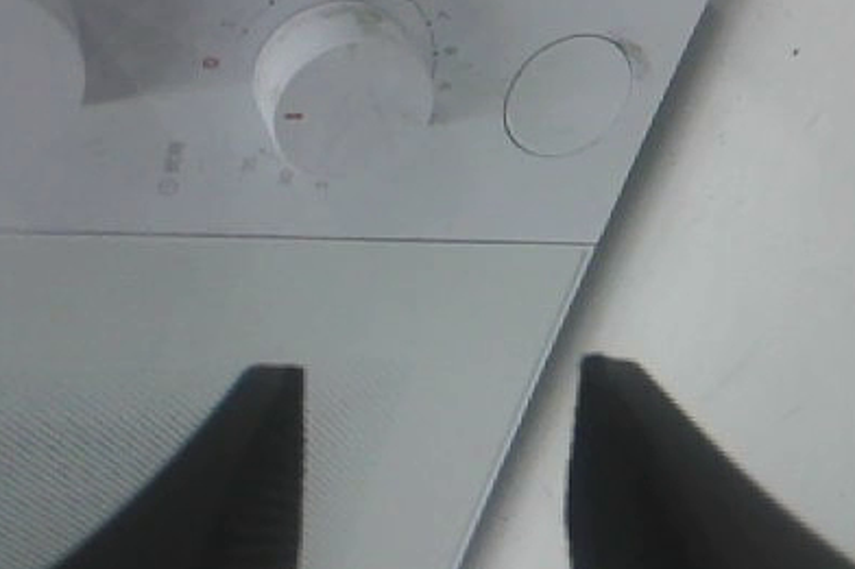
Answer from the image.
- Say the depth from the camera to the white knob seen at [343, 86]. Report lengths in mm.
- Roughly 228 millimeters.
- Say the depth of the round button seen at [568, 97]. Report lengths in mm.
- Roughly 272 millimeters.
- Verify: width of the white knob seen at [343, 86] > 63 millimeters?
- no
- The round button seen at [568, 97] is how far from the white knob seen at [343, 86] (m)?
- Estimated: 0.069 meters.
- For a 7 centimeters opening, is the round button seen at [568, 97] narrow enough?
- yes
